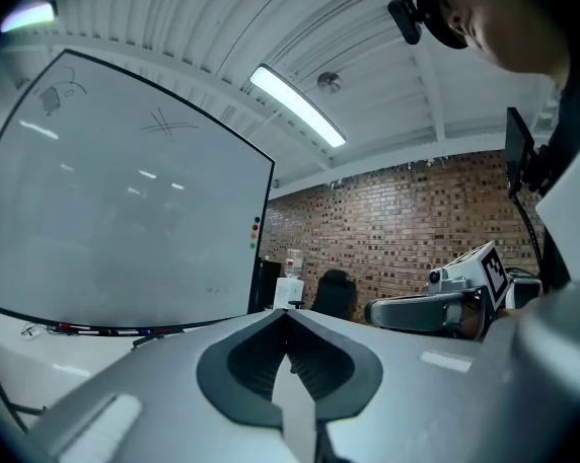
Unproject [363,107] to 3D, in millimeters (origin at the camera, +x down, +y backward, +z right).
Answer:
(-1449, -1426, 862)

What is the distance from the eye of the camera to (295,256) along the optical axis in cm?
234.8

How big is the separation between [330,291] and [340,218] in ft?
3.448

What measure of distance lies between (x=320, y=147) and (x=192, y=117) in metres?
2.218

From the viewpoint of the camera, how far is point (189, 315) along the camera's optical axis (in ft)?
1.625

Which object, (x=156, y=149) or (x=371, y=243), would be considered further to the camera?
(x=371, y=243)

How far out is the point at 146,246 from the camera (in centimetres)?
39.3

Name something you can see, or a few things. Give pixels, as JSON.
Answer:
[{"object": "whiteboard", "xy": [115, 213]}]

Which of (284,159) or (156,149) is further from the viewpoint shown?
(284,159)

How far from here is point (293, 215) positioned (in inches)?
117.03

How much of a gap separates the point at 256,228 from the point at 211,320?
494 millimetres

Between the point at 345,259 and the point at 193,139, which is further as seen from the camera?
the point at 345,259

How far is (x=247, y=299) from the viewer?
2.431 ft

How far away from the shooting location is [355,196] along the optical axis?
209.6cm

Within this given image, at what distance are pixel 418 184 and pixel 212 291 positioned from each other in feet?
7.261

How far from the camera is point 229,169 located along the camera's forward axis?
653 millimetres

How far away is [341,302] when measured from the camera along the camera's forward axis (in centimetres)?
169.8

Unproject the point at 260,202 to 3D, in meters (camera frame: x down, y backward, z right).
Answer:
(-0.159, -0.807, -0.160)
